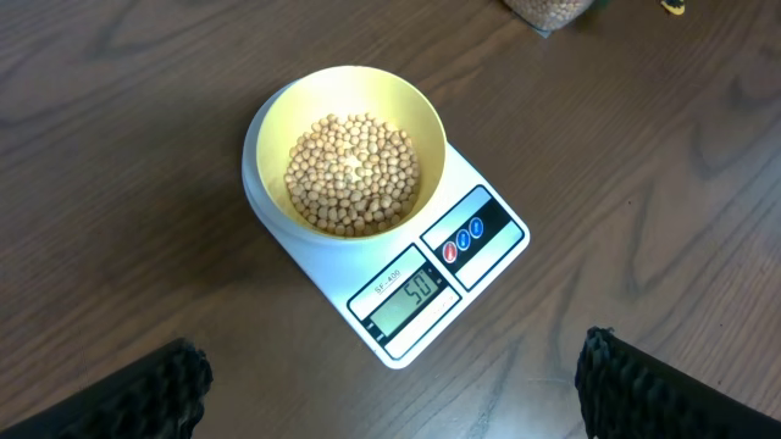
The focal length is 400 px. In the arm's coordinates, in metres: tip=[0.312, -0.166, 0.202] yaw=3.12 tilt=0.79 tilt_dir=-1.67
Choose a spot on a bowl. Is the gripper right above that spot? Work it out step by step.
Bowl: at (348, 88)
Where the gripper would land: (370, 358)
Offset right in the picture ≈ -0.023 m
Offset up in the picture ≈ 0.180 m
Picture right, in the arm's axes = (cos(yaw), sin(yaw)) = (cos(3.12), sin(3.12)) = (-1.000, 0.022)
Picture up, in the arm's axes = (-sin(yaw), cos(yaw)) = (-0.022, -1.000)
Move = offset right × picture right + offset up × picture up = -0.023 × (-1.000, 0.022) + 0.180 × (-0.022, -1.000) = (0.019, -0.181) m
Target = tip + move = (0.312, -0.166) + (0.019, -0.181) = (0.331, -0.347) m
Length of the move = √(0.019² + (-0.181)²) = 0.182 m
Lined up (within 0.02 m)? 0.182 ≥ 0.02, so no
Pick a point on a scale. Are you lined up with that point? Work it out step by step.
Scale: at (470, 232)
Where the gripper would land: (370, 358)
Offset right in the picture ≈ 0.073 m
Offset up in the picture ≈ 0.093 m
Picture right, in the arm's axes = (cos(yaw), sin(yaw)) = (cos(3.12), sin(3.12)) = (-1.000, 0.022)
Picture up, in the arm's axes = (-sin(yaw), cos(yaw)) = (-0.022, -1.000)
Move = offset right × picture right + offset up × picture up = 0.073 × (-1.000, 0.022) + 0.093 × (-0.022, -1.000) = (-0.075, -0.091) m
Target = tip + move = (0.312, -0.166) + (-0.075, -0.091) = (0.237, -0.257) m
Length of the move = √((-0.075)² + (-0.091)²) = 0.118 m
Lined up (within 0.02 m)? 0.118 ≥ 0.02, so no
